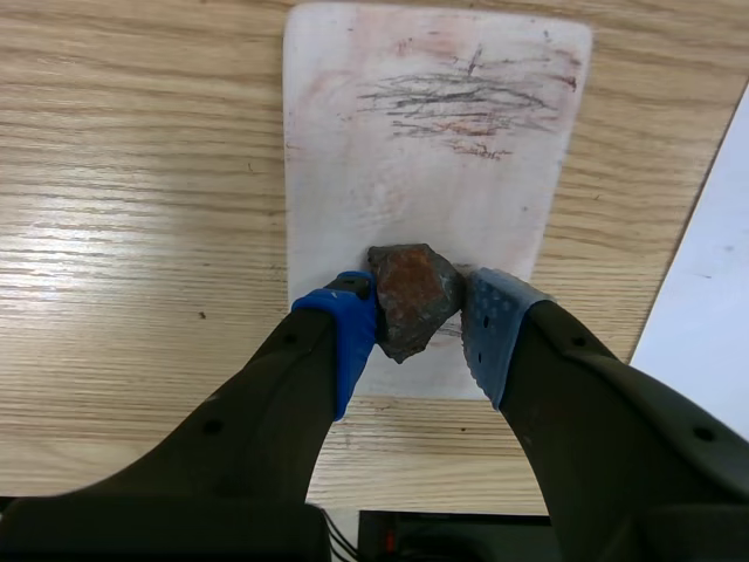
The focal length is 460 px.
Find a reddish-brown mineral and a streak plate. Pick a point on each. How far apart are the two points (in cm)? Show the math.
Reddish-brown mineral: at (409, 292), depth ~ 12.6 cm
Streak plate: at (352, 153), depth ~ 10.2 cm
Difference across the image ~ 3.4 cm
Depth difference = 12.6 - 10.2 = 2.4 cm
Straight-line distance = sqrt(difference across the image**2 + depth difference**2) = sqrt(3.4**2 + 2.4**2) = 4.2 cm
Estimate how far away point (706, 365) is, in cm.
15.0
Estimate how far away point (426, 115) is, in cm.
9.8
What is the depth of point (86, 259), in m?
0.131
